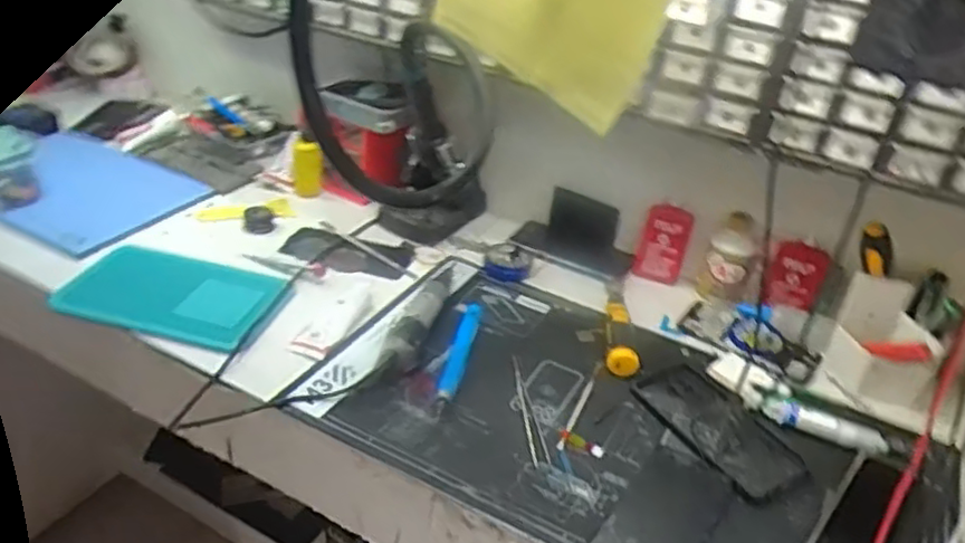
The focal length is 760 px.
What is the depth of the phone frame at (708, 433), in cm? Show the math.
Opposite edges: (655, 372), (789, 489)
Physical size ~ 17.5 cm
Apparent size = sqrt((789 - 655)**2 + (489 - 372)**2) = 178 px
Depth = focal length * physical size / apparent size = 760 * 17.5 / 178 = 74.7 cm
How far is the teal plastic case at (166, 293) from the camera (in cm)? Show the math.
Opposite edges: (49, 302), (286, 281)
Physical size ~ 24.8 cm
Apparent size = sqrt((286 - 49)**2 + (302 - 281)**2) = 238 px
Depth = focal length * physical size / apparent size = 760 * 24.8 / 238 = 79.2 cm
